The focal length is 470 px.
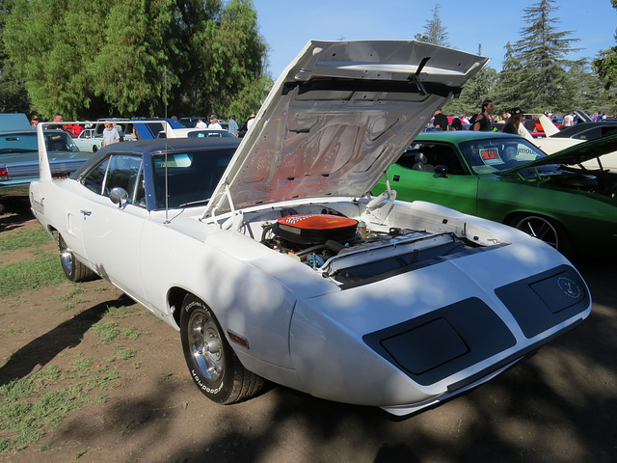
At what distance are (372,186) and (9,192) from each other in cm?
666

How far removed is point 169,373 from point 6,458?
1.00 meters

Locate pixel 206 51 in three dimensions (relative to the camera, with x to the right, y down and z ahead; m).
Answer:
(-6.01, -10.62, 27.58)

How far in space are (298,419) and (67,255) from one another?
3493 millimetres

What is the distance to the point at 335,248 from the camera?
9.67 feet

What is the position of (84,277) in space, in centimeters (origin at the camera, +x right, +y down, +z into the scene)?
(-233, 48, 485)

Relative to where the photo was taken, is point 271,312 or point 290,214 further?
point 290,214

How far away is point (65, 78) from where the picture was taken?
25.0 meters

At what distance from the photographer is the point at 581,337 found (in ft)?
11.4

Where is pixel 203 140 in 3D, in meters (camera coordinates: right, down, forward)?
(-0.90, -0.78, 4.00)

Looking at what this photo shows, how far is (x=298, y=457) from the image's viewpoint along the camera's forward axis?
7.59 ft

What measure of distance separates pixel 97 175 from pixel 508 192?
13.7 feet

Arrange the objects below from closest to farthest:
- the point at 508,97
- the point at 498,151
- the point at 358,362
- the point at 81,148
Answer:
1. the point at 358,362
2. the point at 498,151
3. the point at 81,148
4. the point at 508,97

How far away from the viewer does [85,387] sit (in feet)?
9.87

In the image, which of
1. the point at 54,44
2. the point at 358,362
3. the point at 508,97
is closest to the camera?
the point at 358,362

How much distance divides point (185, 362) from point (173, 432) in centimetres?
74

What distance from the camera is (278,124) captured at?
9.30 ft

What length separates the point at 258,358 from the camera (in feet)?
7.42

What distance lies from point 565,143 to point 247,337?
30.5ft

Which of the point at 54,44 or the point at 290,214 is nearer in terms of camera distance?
the point at 290,214

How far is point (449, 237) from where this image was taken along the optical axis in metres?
3.16

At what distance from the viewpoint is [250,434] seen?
250 centimetres

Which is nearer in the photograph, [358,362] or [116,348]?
[358,362]
